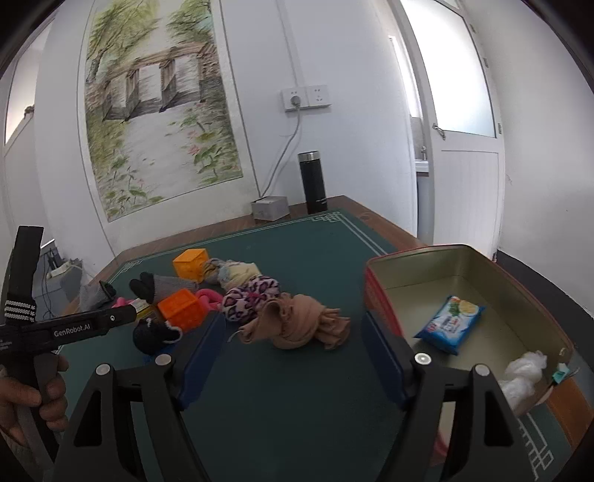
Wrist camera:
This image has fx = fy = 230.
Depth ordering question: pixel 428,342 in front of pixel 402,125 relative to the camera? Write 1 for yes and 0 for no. 1
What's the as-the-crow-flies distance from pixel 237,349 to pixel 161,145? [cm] Approximately 80.2 cm.
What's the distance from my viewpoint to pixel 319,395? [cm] Pixel 319,395 sits about 18.8 cm away.
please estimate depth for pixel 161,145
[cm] About 69.2 cm.
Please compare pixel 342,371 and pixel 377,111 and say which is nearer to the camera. It looks like pixel 342,371 is nearer.
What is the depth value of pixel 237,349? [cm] 26.2 cm or so.
